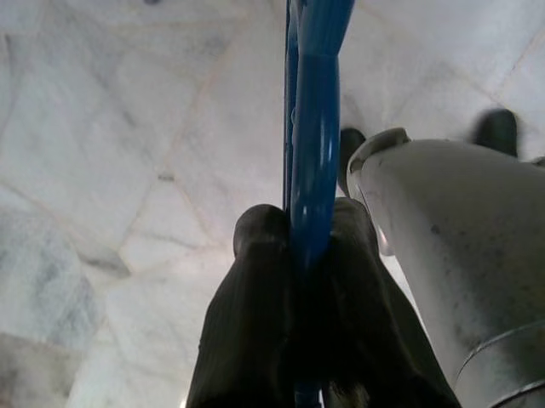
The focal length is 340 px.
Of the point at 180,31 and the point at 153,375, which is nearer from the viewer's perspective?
the point at 180,31

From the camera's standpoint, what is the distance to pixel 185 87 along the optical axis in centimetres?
60.2

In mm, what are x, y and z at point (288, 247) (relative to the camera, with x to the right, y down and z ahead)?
(3, 8, 71)

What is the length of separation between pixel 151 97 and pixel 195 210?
0.222m

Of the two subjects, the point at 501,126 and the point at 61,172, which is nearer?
the point at 501,126

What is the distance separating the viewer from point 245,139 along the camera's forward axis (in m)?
0.613

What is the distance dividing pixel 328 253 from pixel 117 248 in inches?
29.00

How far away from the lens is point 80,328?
792 millimetres

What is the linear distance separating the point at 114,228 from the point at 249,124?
35.8 cm

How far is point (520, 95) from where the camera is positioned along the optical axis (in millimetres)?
542

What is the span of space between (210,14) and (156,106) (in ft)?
0.602

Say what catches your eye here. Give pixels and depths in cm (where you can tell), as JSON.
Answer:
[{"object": "blue hanger", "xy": [313, 144]}, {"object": "pale floor", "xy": [129, 153], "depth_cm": 65.4}]

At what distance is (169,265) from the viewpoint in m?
0.711

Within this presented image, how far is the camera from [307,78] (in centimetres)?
6.4

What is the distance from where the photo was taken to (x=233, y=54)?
22.65 inches

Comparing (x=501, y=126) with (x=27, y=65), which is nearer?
(x=501, y=126)

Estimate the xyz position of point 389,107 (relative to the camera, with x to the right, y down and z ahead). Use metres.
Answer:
(0.189, -0.165, 0.566)

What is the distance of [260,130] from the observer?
1.979 ft
